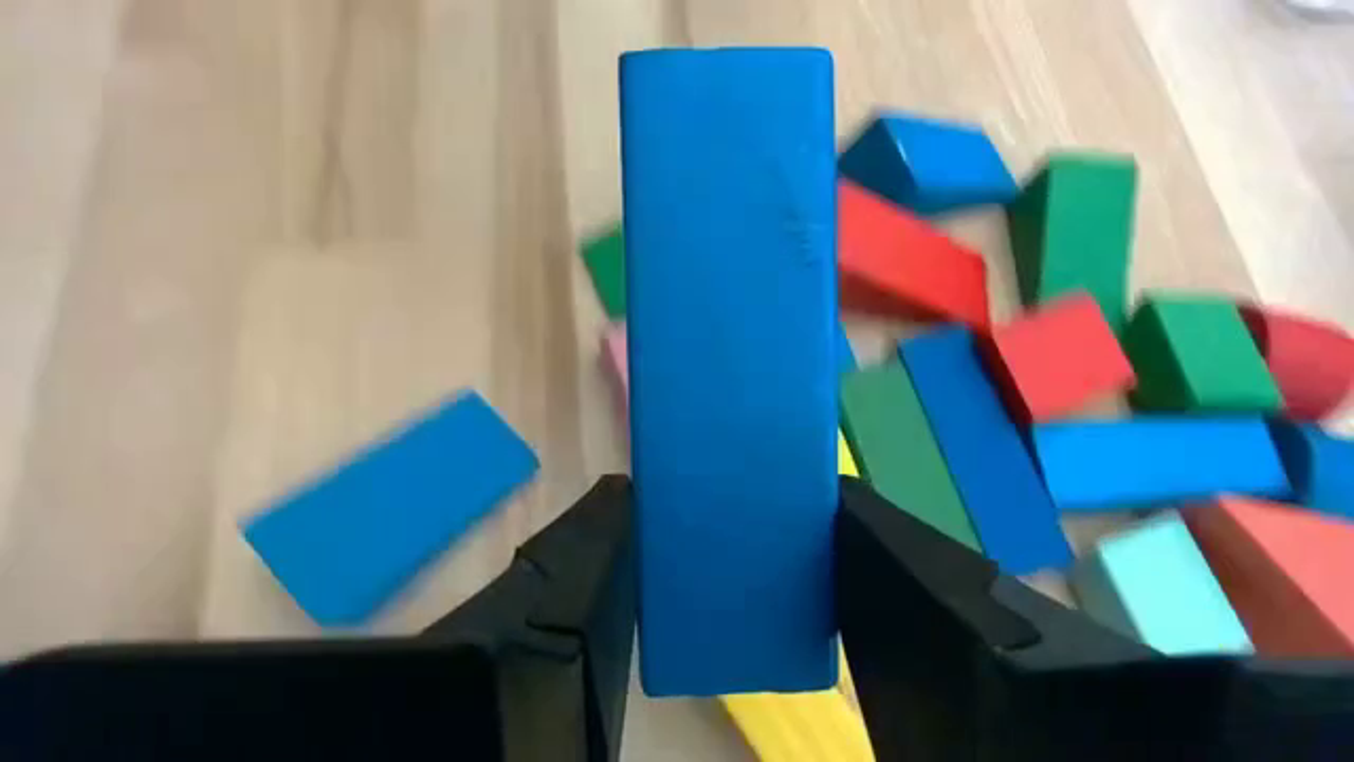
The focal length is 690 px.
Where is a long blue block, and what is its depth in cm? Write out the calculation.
Position in the image: (726, 109)
Endpoints: (725, 49), (740, 690)
Size in pixels = sqrt((740 - 725)^2 + (690 - 49)^2) = 641 px
True size: about 9.2 cm
Depth = focal length * true size / size in pixels = 690 * 9.2 / 641 = 9.9 cm
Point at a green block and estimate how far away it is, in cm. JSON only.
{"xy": [1192, 350], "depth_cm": 20.0}
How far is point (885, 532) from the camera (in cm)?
8.4
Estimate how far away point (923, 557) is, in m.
0.08
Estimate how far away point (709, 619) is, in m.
0.10
